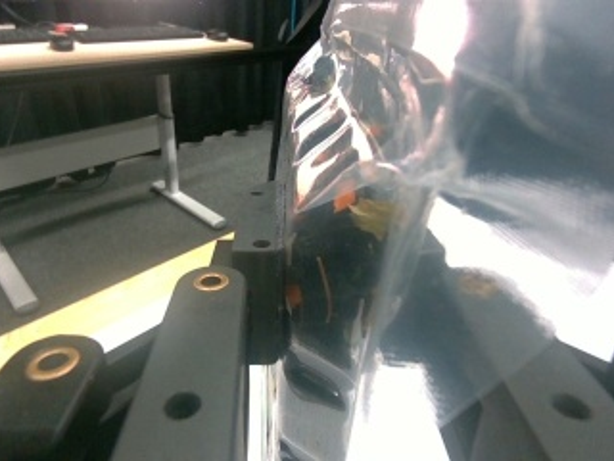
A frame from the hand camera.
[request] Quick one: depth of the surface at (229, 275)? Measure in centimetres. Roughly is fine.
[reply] approximately 8 cm
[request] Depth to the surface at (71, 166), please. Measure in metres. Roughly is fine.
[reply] approximately 1.59 m
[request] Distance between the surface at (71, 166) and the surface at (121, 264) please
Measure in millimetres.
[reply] approximately 444 mm
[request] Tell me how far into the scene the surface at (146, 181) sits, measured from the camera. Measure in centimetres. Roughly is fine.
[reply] approximately 210 cm
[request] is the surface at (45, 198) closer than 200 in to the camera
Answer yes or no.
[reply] yes
